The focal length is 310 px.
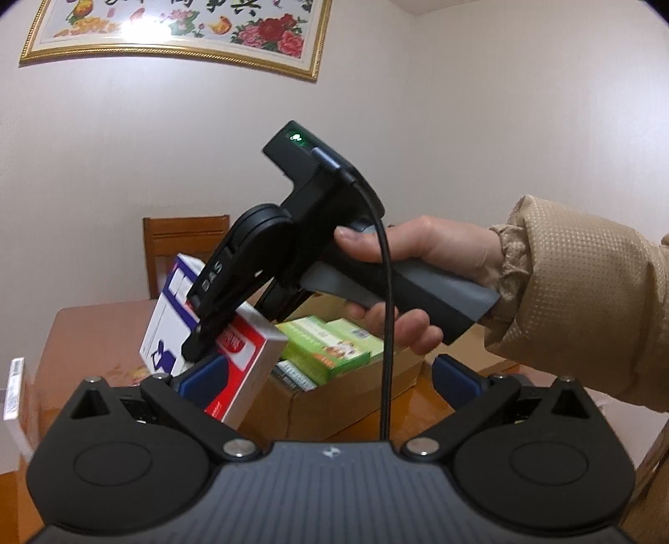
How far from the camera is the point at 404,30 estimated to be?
50.77 inches

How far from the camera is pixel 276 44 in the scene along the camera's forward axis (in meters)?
1.028

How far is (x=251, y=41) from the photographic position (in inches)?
38.25

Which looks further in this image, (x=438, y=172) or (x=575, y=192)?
(x=438, y=172)

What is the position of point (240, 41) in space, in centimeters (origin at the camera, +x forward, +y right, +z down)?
(94.9, -37.4, -96.2)

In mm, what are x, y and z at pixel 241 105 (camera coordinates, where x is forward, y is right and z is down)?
(1089, -370, -705)

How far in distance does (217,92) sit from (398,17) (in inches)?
43.16

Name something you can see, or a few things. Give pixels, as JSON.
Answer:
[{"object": "open cardboard box", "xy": [335, 402]}]

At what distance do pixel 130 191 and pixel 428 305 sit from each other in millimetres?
1196

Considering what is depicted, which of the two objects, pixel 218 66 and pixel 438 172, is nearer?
pixel 218 66

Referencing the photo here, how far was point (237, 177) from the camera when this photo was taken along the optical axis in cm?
120.2

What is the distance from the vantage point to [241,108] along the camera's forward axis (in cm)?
109.3

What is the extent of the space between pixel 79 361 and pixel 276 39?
4.349 feet

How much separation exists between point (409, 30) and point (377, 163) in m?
0.863

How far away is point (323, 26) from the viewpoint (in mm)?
1081

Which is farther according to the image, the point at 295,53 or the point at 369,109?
the point at 369,109

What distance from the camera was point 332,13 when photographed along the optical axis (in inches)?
42.70

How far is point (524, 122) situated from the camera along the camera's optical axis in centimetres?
100.5
